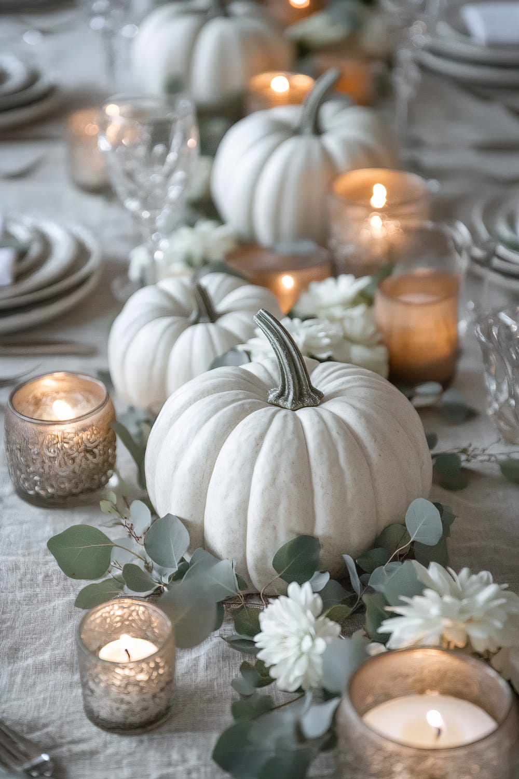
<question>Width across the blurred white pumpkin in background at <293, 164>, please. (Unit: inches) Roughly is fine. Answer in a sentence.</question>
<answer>The blurred white pumpkin in background at <293, 164> is approximately 7 inches in width.</answer>
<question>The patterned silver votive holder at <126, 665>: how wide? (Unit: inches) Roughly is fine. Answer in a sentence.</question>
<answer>To fit around the patterned silver votive holder at <126, 665>, the fingers should spread 2 inches.</answer>
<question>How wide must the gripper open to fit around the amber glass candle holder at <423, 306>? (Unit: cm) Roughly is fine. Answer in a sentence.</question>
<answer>The amber glass candle holder at <423, 306> is approximately 7 centimetres in width.</answer>
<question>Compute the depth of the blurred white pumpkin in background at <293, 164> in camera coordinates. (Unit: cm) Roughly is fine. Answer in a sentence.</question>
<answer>Relative to the camera, the blurred white pumpkin in background at <293, 164> sits at a depth of 126 centimetres.</answer>
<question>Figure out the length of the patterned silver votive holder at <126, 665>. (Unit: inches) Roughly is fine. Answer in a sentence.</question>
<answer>At full length, the patterned silver votive holder at <126, 665> measures close to 3 inches.</answer>
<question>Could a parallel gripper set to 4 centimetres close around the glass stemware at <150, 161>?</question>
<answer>Nope</answer>
